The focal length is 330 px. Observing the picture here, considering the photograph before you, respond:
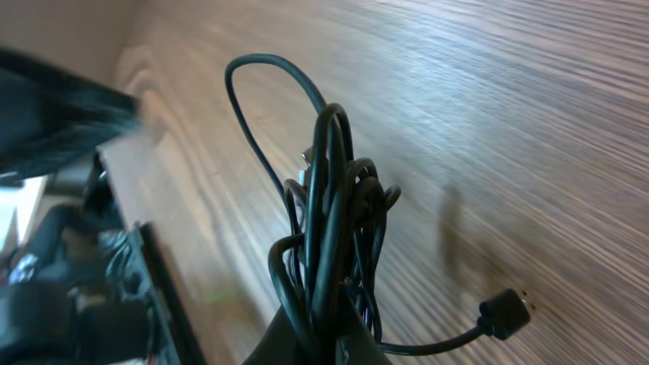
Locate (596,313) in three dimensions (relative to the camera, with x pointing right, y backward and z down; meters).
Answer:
(0.119, -0.141, 0.057)

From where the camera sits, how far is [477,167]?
18.1 centimetres

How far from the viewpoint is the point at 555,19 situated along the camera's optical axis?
16.6 cm

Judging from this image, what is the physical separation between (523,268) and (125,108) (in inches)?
8.32

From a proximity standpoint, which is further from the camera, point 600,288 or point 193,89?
point 193,89

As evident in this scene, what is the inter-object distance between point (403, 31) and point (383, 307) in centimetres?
18.4

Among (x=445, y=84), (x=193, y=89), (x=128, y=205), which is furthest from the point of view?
(x=128, y=205)

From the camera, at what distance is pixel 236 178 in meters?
0.33

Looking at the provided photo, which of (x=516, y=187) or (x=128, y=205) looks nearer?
(x=516, y=187)

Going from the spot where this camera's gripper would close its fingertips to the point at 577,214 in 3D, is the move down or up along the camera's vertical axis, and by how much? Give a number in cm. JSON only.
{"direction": "up", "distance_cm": 2.0}

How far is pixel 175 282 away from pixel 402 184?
0.31 meters

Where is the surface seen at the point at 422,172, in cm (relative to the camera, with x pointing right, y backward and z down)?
(6.2, -20.2, -0.5)

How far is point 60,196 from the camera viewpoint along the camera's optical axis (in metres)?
1.94

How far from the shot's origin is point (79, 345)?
282 mm

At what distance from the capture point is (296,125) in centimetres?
28.2

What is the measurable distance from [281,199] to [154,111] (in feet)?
1.09

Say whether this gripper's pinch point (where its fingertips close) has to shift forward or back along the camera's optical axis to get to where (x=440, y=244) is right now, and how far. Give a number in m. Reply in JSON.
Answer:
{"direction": "forward", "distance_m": 0.094}

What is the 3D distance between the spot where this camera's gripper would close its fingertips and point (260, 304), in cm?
20.8

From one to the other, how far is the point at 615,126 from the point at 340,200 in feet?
0.47

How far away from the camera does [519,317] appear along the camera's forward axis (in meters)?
0.15

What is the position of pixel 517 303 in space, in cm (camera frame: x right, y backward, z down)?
(9.3, -15.5, 5.8)

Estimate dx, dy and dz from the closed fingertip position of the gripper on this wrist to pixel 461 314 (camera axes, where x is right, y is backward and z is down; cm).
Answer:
(7.6, -8.1, 3.7)

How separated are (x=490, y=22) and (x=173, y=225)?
1.261 ft

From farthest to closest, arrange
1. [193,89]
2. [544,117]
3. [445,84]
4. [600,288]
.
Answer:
[193,89]
[445,84]
[544,117]
[600,288]

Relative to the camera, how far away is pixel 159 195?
44.5 centimetres

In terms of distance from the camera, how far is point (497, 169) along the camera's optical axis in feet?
0.57

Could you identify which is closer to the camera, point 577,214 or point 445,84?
point 577,214
